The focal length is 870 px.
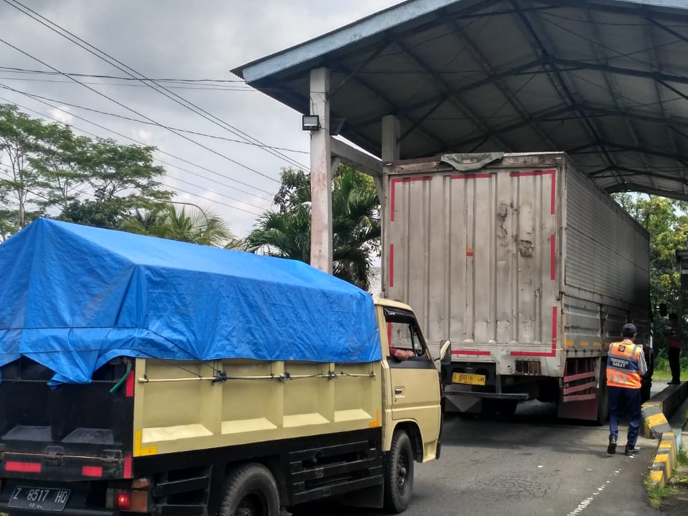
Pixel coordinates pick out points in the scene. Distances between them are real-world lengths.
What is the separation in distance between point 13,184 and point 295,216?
20.7 m

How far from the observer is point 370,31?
14.1 metres

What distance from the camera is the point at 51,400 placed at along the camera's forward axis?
570 cm

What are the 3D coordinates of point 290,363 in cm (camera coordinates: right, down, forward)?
(-43, 85, 695)

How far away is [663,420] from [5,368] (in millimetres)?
9602

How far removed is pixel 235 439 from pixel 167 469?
688 mm

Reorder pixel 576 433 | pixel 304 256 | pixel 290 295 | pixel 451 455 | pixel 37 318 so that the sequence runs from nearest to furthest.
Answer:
1. pixel 37 318
2. pixel 290 295
3. pixel 451 455
4. pixel 576 433
5. pixel 304 256

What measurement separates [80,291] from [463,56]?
11.6m

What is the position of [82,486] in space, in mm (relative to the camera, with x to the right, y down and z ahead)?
(-1701, 1487, 5662)

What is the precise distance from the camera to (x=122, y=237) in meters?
6.40

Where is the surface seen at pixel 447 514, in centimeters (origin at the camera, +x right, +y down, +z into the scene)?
(101, 251, 844)

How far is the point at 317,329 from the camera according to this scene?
7323 mm

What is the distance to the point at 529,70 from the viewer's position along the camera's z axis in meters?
16.7

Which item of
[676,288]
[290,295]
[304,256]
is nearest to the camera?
[290,295]

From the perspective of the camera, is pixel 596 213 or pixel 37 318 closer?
pixel 37 318

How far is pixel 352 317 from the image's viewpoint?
7967mm

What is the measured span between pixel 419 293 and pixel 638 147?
10.5m

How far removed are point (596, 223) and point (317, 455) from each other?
33.8 ft

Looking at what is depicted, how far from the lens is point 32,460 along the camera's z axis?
5.62 metres

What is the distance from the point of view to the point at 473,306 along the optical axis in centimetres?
1328

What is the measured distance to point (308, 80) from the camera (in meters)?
15.7

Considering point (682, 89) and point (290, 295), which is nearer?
point (290, 295)

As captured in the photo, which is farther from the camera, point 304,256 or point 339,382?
point 304,256
